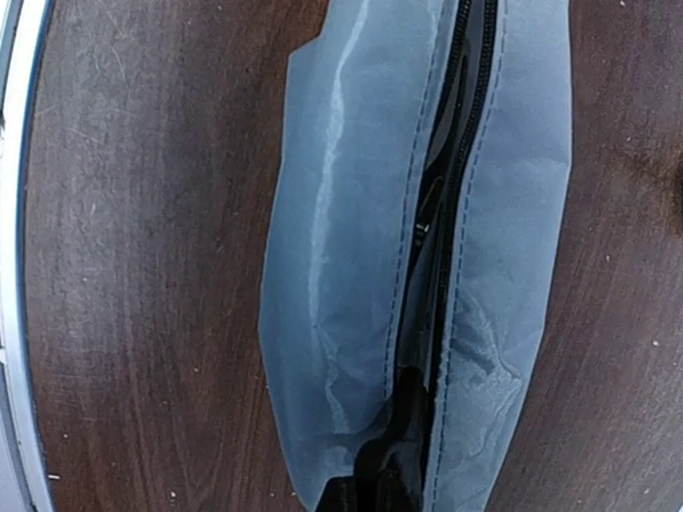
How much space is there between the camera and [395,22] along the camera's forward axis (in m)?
0.09

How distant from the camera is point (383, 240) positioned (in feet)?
0.35

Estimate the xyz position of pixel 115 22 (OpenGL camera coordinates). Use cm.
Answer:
(-9.2, 9.4, -15.1)

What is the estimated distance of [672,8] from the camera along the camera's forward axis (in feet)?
0.71

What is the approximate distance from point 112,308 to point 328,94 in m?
0.14

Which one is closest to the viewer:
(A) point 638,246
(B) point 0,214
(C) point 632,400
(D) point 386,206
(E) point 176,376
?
(D) point 386,206

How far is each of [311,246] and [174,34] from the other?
0.384 ft

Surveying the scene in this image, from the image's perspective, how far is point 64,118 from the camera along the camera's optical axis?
0.510ft

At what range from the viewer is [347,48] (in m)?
0.10

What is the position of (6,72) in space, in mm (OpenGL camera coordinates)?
(-140, 76, -142)

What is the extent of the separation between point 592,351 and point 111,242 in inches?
11.51

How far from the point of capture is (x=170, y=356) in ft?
0.64

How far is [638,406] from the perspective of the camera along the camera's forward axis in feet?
1.01

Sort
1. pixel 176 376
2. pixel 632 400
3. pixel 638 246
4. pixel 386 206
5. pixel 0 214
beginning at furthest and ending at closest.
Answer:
pixel 632 400, pixel 638 246, pixel 176 376, pixel 0 214, pixel 386 206

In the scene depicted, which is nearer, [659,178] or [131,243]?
[131,243]

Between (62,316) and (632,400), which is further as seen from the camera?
(632,400)

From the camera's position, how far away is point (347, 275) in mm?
109

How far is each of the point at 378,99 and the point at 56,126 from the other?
0.14 m

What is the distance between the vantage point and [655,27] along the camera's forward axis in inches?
8.56

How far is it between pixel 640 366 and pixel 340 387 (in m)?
0.30

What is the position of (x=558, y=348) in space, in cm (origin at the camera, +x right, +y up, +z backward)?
(13.6, -5.9, -25.8)

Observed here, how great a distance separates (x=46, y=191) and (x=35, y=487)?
0.17 m

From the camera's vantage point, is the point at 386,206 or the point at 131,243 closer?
the point at 386,206
